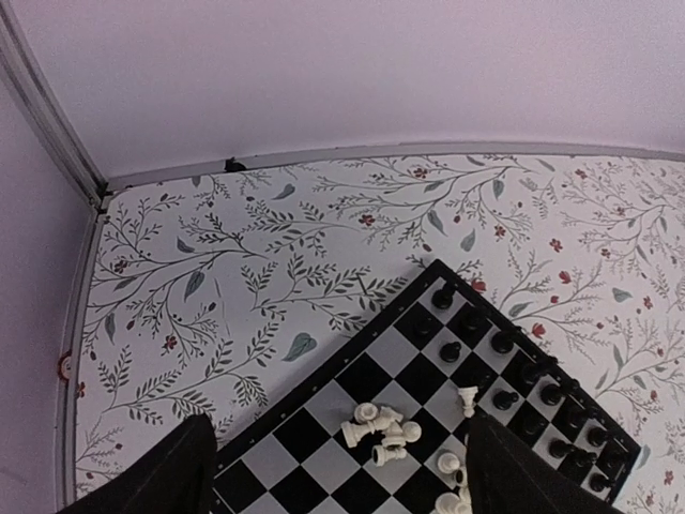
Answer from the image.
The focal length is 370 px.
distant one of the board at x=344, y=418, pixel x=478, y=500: the board at x=344, y=418
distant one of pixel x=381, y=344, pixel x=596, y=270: pixel x=596, y=270
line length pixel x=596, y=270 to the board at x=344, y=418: 31cm
